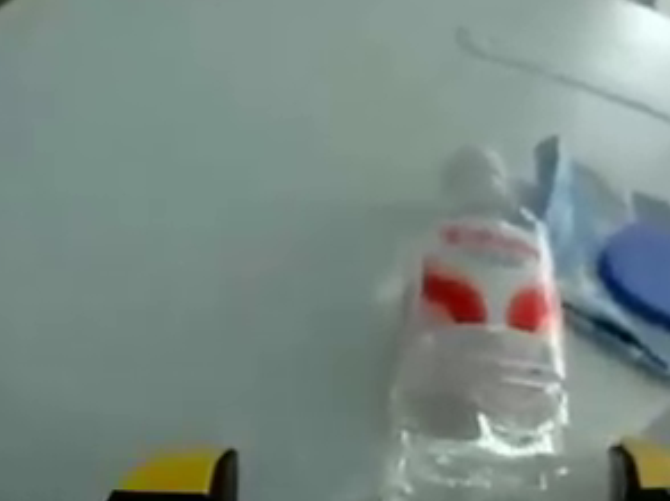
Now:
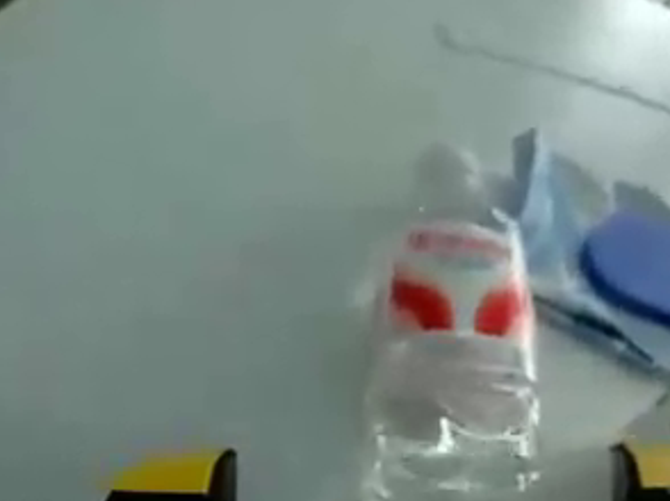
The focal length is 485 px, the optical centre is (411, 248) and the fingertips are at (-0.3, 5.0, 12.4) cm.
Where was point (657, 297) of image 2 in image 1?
out of view
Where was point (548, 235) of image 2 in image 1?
[568, 240]
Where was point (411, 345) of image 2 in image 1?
[439, 340]
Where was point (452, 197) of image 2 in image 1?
[481, 196]
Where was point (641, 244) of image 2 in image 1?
[657, 254]
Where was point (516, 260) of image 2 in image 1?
[544, 260]
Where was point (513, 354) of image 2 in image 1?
[543, 350]
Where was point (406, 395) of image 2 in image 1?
[434, 390]
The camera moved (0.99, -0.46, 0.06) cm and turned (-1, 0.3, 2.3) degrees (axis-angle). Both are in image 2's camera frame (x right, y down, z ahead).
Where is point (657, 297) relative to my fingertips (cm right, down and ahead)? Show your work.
Match in image 1: out of view, so can't triangulate
Depth by eye ≈ 23.7 cm
Right of the camera ≈ 13.3 cm
Down from the camera ≈ 2.6 cm
Offset = (right, down, depth) - fingertips = (13.3, 2.6, 23.7) - (-0.3, 5.0, 12.4) = (13.6, -2.4, 11.3) cm
Would closing now pinch that exact spot? no
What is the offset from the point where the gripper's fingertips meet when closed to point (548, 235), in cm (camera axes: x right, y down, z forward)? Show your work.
Match in image 1: (568, 240)
Lens distortion: too large to triangulate
Depth by eye ≈ 24.6 cm
Right of the camera ≈ 7.1 cm
Down from the camera ≈ -0.7 cm
Offset = (right, down, depth) - fingertips = (7.1, -0.7, 24.6) - (-0.3, 5.0, 12.4) = (7.4, -5.7, 12.2) cm
Would closing now pinch that exact spot? no
